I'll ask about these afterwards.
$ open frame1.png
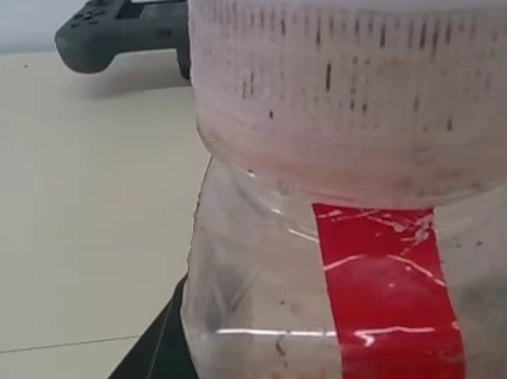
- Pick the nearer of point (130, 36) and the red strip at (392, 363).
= red strip at (392, 363)
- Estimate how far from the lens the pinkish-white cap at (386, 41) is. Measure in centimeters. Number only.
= 5.9
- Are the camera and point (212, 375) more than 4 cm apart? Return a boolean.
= true
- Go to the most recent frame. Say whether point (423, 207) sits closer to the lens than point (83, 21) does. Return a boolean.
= true
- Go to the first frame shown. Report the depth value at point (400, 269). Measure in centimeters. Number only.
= 5.7
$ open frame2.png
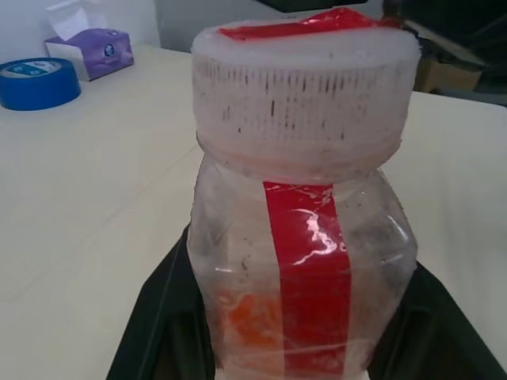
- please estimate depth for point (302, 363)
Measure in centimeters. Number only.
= 6.3
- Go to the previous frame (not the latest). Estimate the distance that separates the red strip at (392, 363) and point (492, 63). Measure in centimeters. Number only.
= 3.5
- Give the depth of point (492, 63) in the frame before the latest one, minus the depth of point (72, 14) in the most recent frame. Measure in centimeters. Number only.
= -53.8
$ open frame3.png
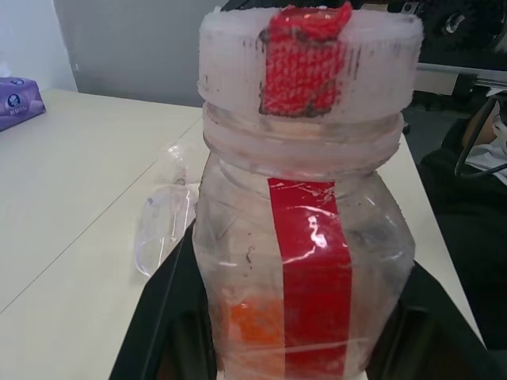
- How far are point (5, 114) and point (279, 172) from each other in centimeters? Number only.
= 70.1
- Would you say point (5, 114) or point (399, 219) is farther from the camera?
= point (5, 114)
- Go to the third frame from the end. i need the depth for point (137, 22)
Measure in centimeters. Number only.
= 41.5
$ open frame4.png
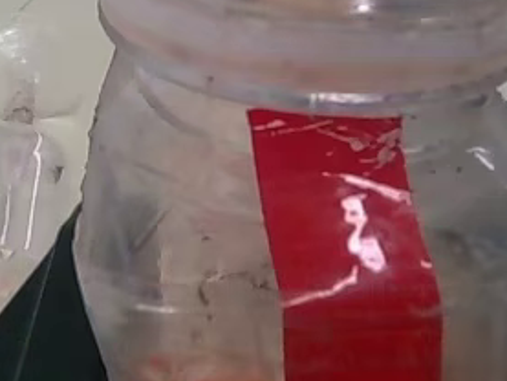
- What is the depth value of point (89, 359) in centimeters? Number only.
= 6.4
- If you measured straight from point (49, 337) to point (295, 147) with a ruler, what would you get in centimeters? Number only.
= 2.8
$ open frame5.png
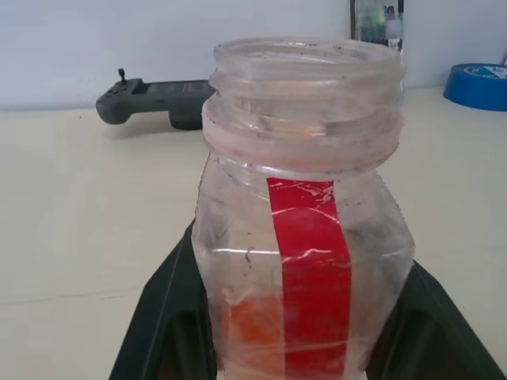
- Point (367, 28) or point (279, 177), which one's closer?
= point (279, 177)
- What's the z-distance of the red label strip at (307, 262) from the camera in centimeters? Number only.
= 5.6
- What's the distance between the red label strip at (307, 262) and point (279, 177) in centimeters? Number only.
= 1.8
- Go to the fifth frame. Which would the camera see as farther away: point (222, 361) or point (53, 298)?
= point (53, 298)
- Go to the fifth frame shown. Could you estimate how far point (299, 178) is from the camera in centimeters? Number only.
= 6.4
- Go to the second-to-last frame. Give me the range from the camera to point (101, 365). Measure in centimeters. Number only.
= 6.5
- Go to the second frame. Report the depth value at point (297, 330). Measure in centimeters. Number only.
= 5.9
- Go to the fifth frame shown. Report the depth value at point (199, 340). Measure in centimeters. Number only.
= 6.3
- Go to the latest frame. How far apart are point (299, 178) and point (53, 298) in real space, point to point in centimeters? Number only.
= 22.2
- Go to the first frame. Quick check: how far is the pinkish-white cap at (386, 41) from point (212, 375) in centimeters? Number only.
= 4.1
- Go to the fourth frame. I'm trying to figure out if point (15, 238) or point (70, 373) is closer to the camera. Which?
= point (70, 373)
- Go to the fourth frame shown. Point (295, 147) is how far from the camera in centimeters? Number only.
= 6.2
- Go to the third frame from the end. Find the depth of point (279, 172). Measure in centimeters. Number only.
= 6.0
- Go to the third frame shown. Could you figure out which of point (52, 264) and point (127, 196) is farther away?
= point (127, 196)
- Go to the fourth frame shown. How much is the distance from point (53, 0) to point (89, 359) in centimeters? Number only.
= 51.6
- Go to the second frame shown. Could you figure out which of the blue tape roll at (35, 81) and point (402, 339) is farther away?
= blue tape roll at (35, 81)
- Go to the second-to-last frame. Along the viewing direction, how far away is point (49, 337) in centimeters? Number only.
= 6.6
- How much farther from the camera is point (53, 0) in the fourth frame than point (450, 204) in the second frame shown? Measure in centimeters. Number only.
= 21.4
